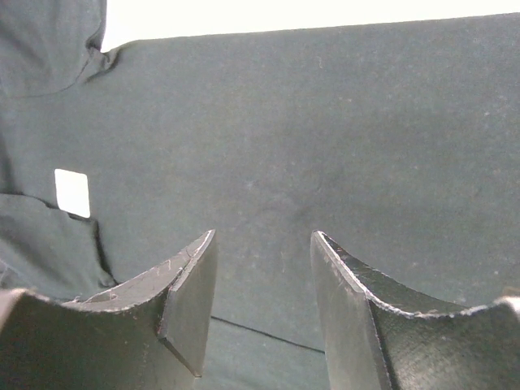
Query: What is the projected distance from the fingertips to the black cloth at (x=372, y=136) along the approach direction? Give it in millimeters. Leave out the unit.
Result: 92
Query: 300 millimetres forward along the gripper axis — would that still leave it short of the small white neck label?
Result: No
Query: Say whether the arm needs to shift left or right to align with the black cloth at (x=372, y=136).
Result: right
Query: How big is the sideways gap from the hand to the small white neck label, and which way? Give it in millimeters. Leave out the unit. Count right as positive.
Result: -220
